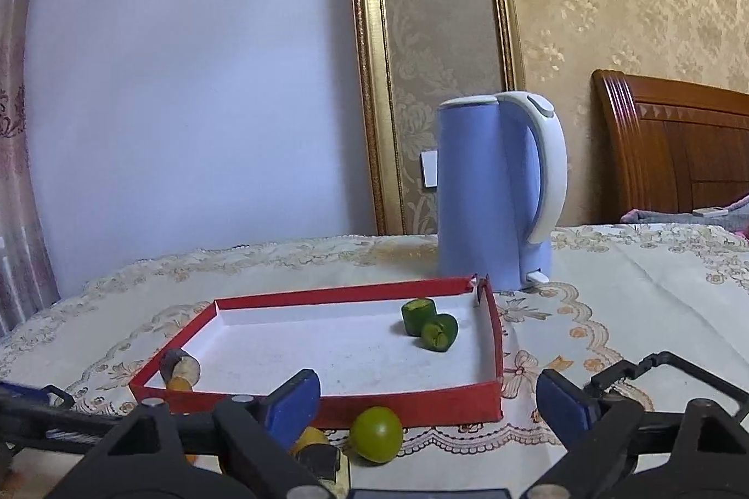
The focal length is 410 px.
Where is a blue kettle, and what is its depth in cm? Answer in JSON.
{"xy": [502, 158], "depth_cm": 44.2}
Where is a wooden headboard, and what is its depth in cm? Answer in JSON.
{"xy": [691, 146], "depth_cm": 99.6}
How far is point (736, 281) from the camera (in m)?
0.430
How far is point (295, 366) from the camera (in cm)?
36.0
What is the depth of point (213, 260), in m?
0.754
